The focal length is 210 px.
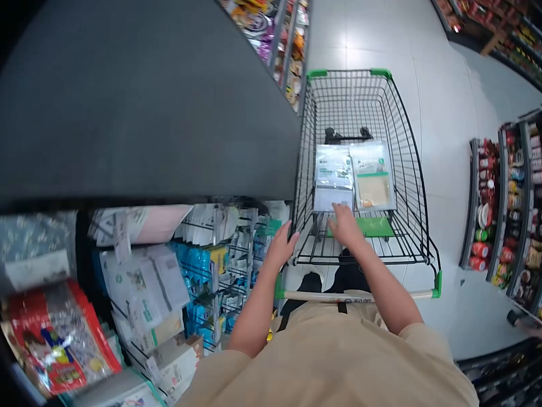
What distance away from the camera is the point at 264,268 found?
551mm

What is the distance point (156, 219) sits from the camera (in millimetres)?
530

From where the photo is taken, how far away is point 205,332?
83.4 centimetres

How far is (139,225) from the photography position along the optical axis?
0.495 metres

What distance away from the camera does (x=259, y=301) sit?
0.485 meters

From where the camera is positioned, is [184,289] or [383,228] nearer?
[184,289]

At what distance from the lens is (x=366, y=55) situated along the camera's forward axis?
4.395 ft

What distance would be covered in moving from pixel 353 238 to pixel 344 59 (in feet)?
5.376

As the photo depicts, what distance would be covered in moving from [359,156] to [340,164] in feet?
0.345

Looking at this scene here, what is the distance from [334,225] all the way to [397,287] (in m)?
0.244

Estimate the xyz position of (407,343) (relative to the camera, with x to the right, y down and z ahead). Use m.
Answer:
(0.233, 0.245, 0.242)

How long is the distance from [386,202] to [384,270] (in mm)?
573

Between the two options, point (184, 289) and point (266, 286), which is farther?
point (184, 289)

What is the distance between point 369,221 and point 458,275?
131.0 cm

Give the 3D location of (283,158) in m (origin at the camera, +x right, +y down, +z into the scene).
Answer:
(0.070, -0.252, 1.148)

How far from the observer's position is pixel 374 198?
900 millimetres

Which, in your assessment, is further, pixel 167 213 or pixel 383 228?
pixel 383 228

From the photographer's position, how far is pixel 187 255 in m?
0.794

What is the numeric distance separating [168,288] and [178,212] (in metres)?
0.239

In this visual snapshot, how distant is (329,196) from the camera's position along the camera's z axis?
95.5 centimetres

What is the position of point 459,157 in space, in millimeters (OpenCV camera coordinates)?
(1514, -395, 1134)

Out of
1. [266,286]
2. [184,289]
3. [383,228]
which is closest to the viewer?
[266,286]

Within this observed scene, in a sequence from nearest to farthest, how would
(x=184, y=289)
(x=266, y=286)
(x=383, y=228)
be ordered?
(x=266, y=286), (x=184, y=289), (x=383, y=228)
